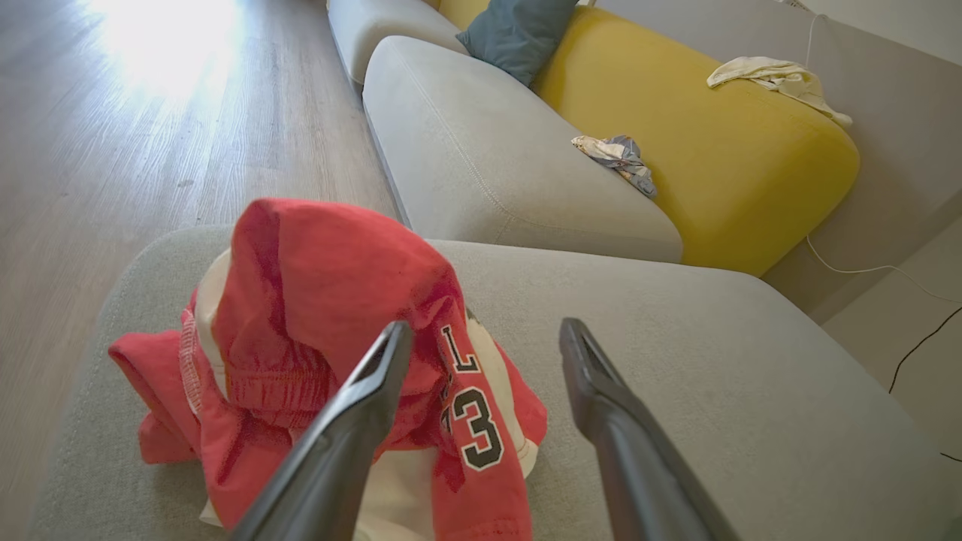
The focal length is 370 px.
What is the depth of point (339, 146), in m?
1.200
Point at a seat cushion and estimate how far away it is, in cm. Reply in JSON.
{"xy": [499, 185], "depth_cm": 64.1}
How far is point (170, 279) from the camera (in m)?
0.293
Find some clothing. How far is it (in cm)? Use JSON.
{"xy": [783, 76], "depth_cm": 81.0}
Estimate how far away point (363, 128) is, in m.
1.348
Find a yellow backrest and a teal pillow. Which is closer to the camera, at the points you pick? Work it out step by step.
Yellow backrest: at (749, 156), depth ≈ 77.3 cm
Teal pillow: at (512, 34), depth ≈ 128.1 cm
Compare the depths: 77.3 < 128.1
Closer to the camera: yellow backrest
